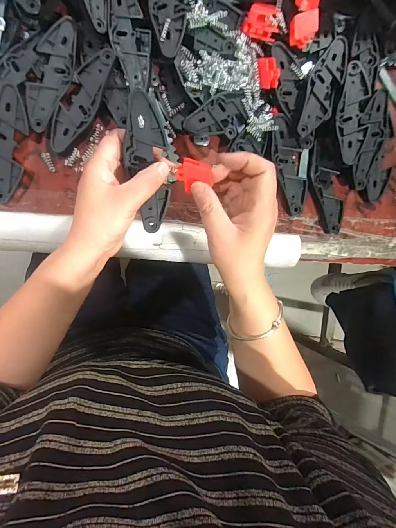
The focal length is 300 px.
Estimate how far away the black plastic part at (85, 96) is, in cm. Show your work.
Opposite edges: (111, 49), (53, 152)
True span ≈ 13.5 cm
Span in pixels = √((111 − 53)² + (152 − 49)²) = 118 px
Distance = focal length × true span ÷ span in pixels = 300 × 13.5 ÷ 118 = 34.3 cm
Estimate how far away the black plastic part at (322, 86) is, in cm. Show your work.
Opposite edges: (338, 35), (306, 136)
True span ≈ 13.1 cm
Span in pixels = √((338 − 306)² + (136 − 35)²) = 106 px
Distance = focal length × true span ÷ span in pixels = 300 × 13.1 ÷ 106 = 37.1 cm
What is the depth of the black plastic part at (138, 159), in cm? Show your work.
Opposite edges: (146, 90), (146, 231)
True span ≈ 13.4 cm
Span in pixels = 231 − 90 = 141 px
Distance = focal length × true span ÷ span in pixels = 300 × 13.4 ÷ 141 = 28.5 cm
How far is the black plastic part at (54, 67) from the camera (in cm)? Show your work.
Opposite edges: (69, 16), (35, 132)
True span ≈ 13.5 cm
Span in pixels = √((69 − 35)² + (132 − 16)²) = 121 px
Distance = focal length × true span ÷ span in pixels = 300 × 13.5 ÷ 121 = 33.5 cm
